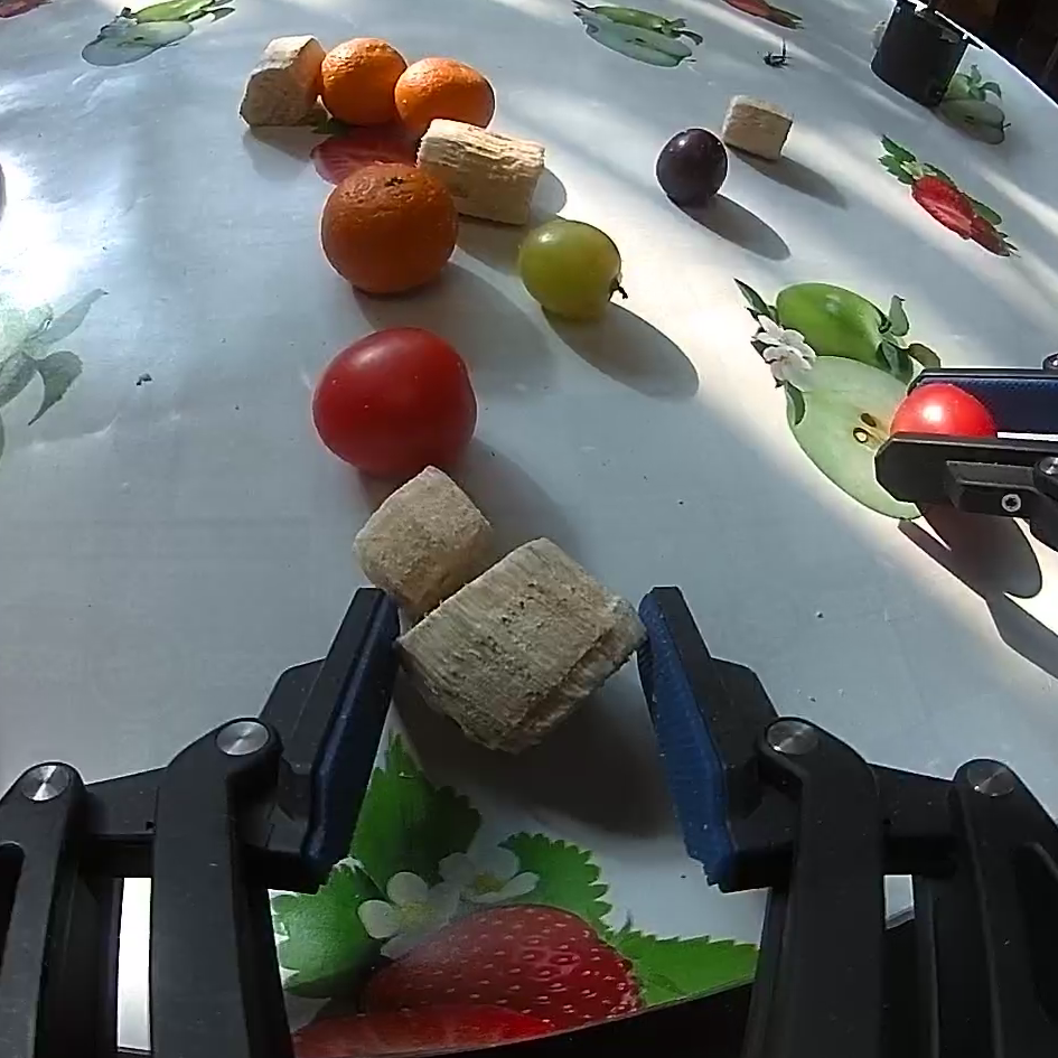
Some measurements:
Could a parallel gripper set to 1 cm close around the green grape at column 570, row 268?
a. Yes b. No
b.
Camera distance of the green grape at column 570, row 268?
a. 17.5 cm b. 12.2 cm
a.
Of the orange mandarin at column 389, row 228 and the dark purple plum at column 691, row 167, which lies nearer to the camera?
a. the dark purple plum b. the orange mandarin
b.
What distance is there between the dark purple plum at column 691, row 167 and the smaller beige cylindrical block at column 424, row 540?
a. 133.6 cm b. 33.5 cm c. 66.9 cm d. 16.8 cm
d.
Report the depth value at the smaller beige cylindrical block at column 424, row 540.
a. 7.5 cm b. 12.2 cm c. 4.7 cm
b.
